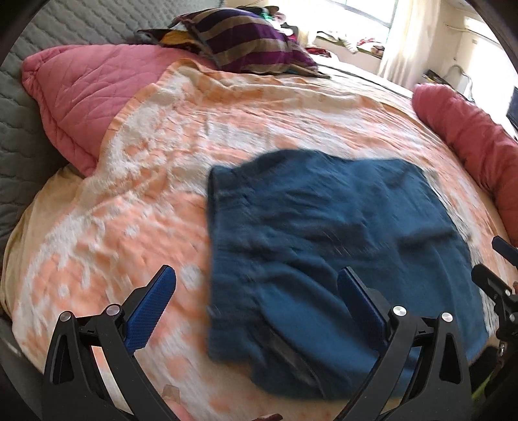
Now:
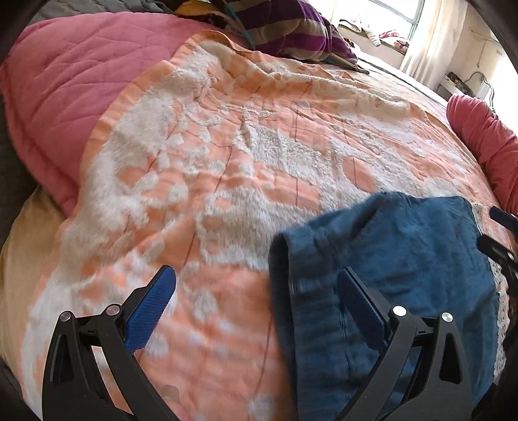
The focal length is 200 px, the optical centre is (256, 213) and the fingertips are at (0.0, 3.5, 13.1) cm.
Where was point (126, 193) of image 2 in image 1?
[129, 160]
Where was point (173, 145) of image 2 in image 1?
[159, 136]
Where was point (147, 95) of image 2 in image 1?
[142, 105]
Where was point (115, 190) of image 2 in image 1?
[122, 158]
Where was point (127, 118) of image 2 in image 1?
[130, 118]
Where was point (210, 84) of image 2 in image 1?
[184, 98]
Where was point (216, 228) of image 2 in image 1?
[179, 174]
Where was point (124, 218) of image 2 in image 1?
[126, 172]
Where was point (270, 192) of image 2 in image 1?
[214, 155]
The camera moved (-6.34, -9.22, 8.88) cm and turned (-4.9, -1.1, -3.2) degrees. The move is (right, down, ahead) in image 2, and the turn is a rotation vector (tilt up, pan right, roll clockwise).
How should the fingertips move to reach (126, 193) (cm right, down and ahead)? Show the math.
Match in image 1: (129, 160)
Lens distortion: too large to triangulate
Estimated depth ≈ 15.0 cm
Right of the camera ≈ -11.6 cm
Down from the camera ≈ -1.8 cm
From the fingertips = (right, down, depth) - fingertips = (-11.6, -1.8, 15.0) - (0.0, 3.5, 13.1) = (-11.6, -5.3, 1.9) cm
Is that point where the fingertips would close? no
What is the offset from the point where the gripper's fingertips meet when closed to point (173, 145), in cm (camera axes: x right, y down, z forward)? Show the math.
Match in image 1: (159, 136)
Lens distortion: too large to triangulate
Estimated depth ≈ 19.2 cm
Right of the camera ≈ -8.9 cm
Down from the camera ≈ -7.3 cm
From the fingertips = (right, down, depth) - fingertips = (-8.9, -7.3, 19.2) - (0.0, 3.5, 13.1) = (-8.9, -10.8, 6.1) cm
Is that point where the fingertips would close? no
